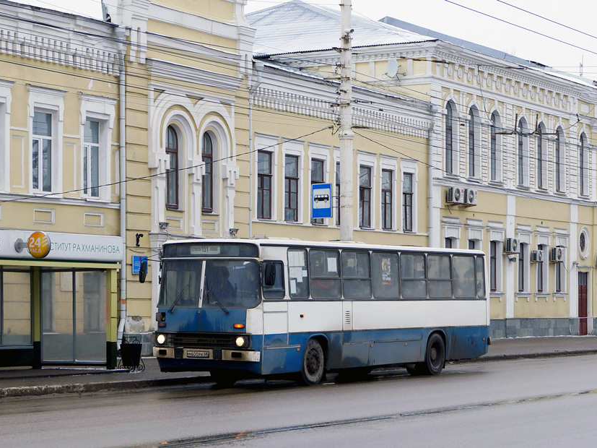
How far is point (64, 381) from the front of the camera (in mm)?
20360

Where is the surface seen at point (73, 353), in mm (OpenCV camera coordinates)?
(-4602, 2656, 23526)

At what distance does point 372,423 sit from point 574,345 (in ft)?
82.8

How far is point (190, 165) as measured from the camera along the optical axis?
1141 inches

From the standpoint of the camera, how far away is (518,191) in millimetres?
43947

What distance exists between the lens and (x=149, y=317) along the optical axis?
91.2ft

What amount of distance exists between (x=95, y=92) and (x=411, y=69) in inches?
593

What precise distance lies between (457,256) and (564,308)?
75.2 ft

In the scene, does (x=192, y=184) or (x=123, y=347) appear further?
(x=192, y=184)

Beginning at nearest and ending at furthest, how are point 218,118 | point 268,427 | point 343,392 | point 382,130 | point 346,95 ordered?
point 268,427, point 343,392, point 346,95, point 218,118, point 382,130

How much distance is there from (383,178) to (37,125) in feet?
47.6

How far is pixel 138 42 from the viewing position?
27.2 metres

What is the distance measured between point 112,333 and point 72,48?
7.00 metres

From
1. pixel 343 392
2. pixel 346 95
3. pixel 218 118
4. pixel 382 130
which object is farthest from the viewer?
pixel 382 130

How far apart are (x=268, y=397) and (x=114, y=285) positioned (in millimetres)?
5623

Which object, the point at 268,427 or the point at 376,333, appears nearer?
the point at 268,427

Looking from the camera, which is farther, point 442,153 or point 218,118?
point 442,153

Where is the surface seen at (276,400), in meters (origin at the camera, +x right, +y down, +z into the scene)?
(-0.35, 2.73, 17.81)

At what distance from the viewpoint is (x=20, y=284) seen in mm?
23696

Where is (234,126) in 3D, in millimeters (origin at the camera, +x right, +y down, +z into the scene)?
(-1678, -2565, 30384)

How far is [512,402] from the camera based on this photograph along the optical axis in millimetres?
17192

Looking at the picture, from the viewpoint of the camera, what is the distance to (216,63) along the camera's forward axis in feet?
96.8

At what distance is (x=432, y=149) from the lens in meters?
39.2
